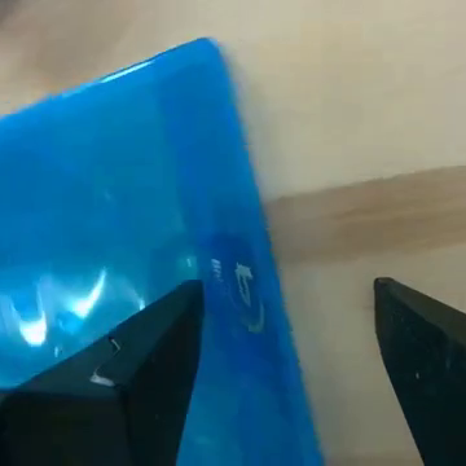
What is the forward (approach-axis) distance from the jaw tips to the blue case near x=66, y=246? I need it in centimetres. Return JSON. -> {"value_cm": 3.2}
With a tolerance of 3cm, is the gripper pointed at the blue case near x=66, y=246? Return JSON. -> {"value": false}
